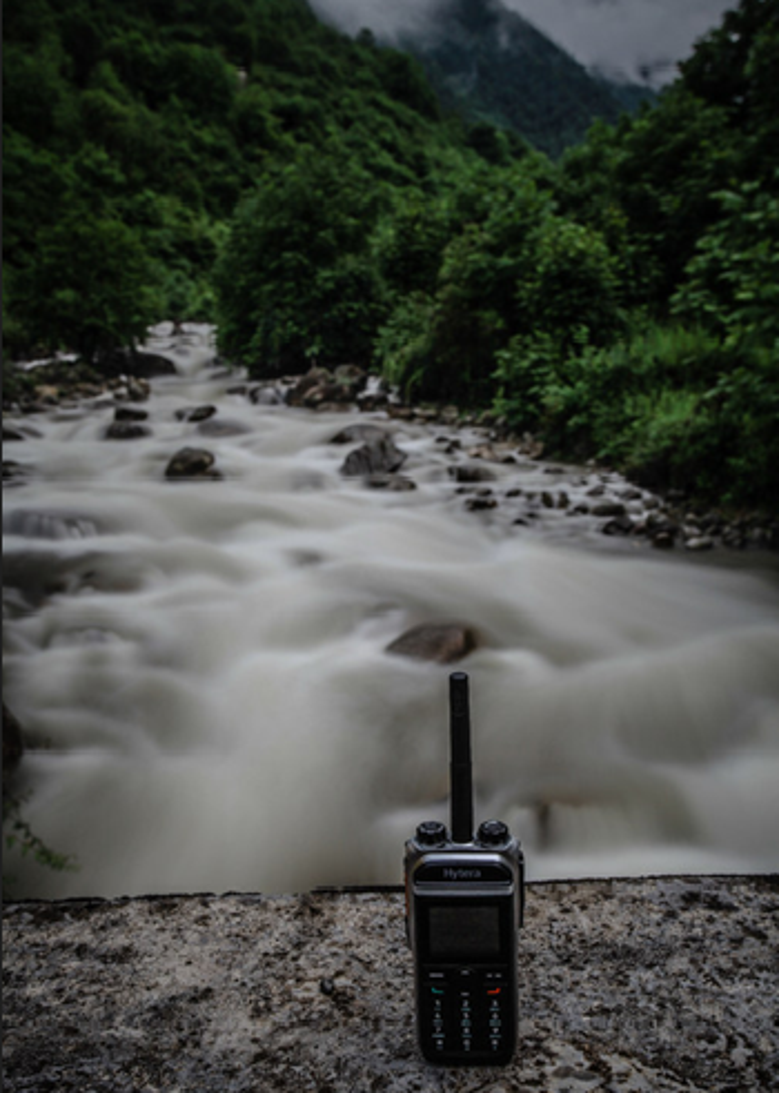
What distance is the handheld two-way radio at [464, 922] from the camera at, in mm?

Estimated at 481 mm.

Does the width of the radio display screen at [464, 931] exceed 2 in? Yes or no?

no

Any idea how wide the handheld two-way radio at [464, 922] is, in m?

My estimate is 0.056 m.

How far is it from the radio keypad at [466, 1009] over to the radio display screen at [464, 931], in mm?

Approximately 46 mm.

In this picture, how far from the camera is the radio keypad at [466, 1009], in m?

I'd say 0.494 m.

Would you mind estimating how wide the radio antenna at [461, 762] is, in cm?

Close to 0.9 cm.

